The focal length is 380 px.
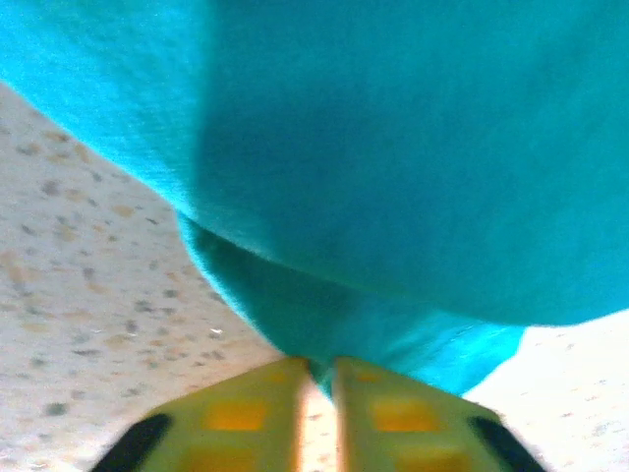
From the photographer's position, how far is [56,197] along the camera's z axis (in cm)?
6.7

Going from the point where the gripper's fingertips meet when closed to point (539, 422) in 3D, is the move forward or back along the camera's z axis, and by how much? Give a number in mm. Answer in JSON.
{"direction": "forward", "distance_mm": 29}

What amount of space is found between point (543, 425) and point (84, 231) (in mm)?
143

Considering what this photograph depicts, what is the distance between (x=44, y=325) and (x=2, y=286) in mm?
10

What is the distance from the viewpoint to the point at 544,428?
124 mm

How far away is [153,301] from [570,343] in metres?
0.116

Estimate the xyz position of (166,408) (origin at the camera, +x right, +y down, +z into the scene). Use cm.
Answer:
(-2.6, 3.0, 6.7)

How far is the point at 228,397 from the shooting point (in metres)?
0.071

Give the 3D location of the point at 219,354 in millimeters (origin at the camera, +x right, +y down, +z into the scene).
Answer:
(-21, 27, 85)

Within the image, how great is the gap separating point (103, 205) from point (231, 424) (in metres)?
0.048

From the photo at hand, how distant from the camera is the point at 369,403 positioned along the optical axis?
0.227ft

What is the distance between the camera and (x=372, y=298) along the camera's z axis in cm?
8.1

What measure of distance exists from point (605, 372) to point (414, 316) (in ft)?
0.275

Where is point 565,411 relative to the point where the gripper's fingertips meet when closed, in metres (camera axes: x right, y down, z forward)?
(0.081, 0.023, 0.030)

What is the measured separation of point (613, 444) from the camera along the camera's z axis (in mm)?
136

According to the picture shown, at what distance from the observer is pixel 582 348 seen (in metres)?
0.115

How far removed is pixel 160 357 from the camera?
0.082 metres

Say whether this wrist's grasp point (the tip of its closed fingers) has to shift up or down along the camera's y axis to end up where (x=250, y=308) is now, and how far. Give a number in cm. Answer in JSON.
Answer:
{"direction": "up", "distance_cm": 2.0}

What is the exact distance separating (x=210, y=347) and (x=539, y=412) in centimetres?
10.6

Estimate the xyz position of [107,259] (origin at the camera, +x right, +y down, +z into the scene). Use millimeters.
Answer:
(-39, 4, 72)

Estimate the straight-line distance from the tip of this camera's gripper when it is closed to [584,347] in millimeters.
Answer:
83

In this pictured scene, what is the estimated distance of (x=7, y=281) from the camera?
69 millimetres

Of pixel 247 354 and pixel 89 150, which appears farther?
pixel 247 354
